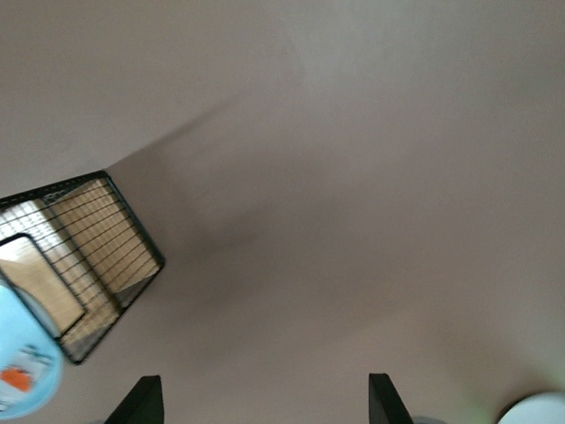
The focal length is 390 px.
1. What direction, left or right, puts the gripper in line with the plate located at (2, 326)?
left
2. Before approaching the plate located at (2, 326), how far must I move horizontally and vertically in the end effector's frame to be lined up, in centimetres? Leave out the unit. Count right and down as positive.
(-30.1, 6.1)
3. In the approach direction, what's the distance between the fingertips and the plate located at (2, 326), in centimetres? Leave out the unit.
25.2
